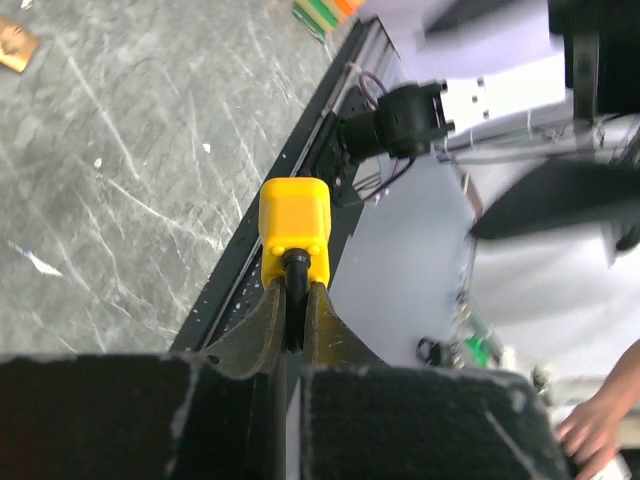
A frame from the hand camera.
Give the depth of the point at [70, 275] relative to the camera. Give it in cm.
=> That's 27.8 cm.
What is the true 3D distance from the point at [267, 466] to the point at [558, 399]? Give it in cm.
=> They're about 103.5 cm apart.
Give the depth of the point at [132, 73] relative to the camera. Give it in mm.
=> 330 mm from the camera.
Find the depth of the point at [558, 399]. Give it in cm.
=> The depth is 88.5 cm.
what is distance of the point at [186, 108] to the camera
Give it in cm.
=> Approximately 36.9 cm.
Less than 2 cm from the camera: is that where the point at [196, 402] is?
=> no
